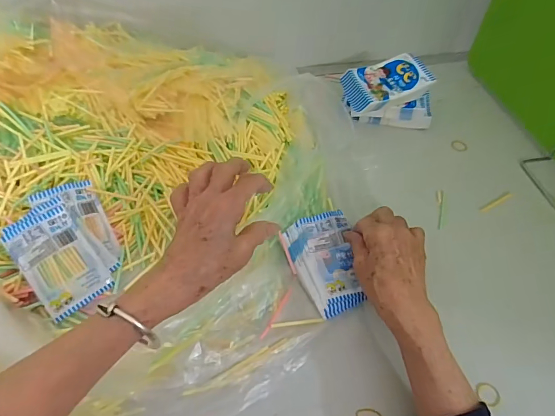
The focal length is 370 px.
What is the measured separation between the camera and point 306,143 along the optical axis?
0.503 m

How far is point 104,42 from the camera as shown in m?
0.514

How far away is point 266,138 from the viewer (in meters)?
0.511

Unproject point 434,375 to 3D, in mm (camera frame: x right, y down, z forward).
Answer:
(127, 136, 303)

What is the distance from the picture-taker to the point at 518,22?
1.841ft

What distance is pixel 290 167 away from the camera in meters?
0.470

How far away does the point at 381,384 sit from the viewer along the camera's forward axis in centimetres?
35.6

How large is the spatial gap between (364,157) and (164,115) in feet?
0.910

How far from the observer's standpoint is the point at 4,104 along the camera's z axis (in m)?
0.440

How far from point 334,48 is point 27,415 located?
84.4 cm

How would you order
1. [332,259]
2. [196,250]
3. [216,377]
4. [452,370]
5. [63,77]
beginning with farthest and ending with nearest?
[63,77]
[332,259]
[216,377]
[452,370]
[196,250]

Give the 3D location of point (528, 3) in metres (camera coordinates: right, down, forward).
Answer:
(0.360, -0.294, 0.538)

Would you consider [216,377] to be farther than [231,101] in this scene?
No

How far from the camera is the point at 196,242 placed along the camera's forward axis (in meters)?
0.279

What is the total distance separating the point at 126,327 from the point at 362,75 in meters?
0.445

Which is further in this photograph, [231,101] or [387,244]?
[231,101]

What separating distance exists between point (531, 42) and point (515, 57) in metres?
0.032

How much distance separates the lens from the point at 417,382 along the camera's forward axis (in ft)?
1.037

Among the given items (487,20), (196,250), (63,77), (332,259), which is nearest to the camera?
(196,250)

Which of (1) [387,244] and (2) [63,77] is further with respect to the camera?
(2) [63,77]

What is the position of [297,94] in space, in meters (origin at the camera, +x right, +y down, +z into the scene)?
(0.029, -0.163, 0.533)

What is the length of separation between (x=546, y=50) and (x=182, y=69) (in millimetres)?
515

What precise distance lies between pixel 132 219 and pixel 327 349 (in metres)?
0.262
